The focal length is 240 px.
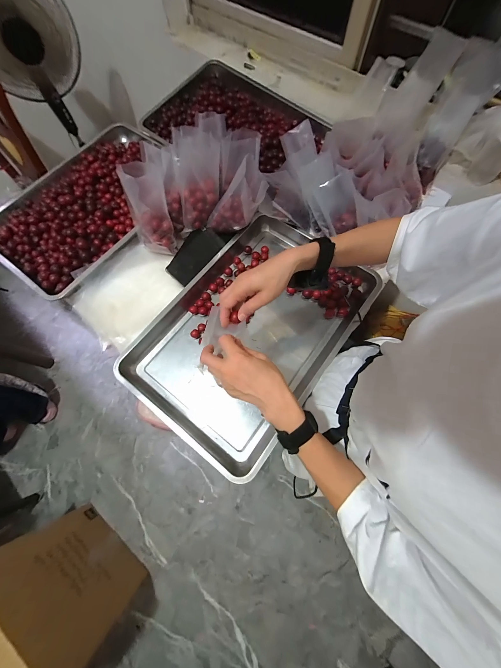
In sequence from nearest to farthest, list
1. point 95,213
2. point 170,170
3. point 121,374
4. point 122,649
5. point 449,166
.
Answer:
point 121,374
point 170,170
point 95,213
point 449,166
point 122,649

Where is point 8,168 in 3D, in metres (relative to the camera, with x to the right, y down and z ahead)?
(-1.320, -0.900, 1.320)

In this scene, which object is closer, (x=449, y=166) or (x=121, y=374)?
(x=121, y=374)

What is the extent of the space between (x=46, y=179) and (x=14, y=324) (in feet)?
3.799

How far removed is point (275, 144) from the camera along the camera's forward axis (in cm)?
75.5

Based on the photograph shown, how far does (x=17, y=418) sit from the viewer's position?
1.277 m

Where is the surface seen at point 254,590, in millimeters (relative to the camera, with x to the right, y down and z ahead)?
(17, 1196, 1130)

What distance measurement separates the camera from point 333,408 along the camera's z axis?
43.8 centimetres

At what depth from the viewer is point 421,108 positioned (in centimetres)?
71.4

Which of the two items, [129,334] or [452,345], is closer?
[452,345]

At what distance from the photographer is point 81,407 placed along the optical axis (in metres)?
1.387

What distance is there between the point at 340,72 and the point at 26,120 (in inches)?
67.31

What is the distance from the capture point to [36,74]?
1.099 meters

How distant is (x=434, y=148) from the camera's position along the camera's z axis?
72.8 cm

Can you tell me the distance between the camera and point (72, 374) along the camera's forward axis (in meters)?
1.485

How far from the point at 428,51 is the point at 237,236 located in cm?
76.4

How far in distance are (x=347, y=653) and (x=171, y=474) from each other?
1.096 metres

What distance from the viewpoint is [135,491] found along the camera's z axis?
126.9 cm

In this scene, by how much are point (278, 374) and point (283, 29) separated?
125.3 cm

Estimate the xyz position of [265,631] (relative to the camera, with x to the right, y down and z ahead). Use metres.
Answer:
(0.066, 1.307, 1.063)

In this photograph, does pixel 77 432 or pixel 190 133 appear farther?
pixel 77 432

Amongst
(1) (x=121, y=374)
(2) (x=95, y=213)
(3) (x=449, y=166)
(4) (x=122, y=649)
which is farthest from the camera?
(4) (x=122, y=649)

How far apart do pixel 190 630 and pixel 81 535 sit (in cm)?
65.7
